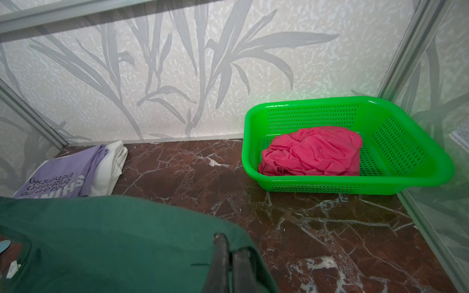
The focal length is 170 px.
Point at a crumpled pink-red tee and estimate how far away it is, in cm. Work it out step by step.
Location: (312, 152)
Opposite edges: (262, 151), (359, 150)
Span in pixels = sqrt((359 - 262)^2 + (151 - 150)^2) = 97 px
Real span ≈ 22.4 cm
Distance = focal length * real span / span in pixels = 170 * 22.4 / 97 = 39.3 cm
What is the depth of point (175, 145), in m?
0.592
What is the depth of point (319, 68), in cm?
43.8
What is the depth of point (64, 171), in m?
0.517
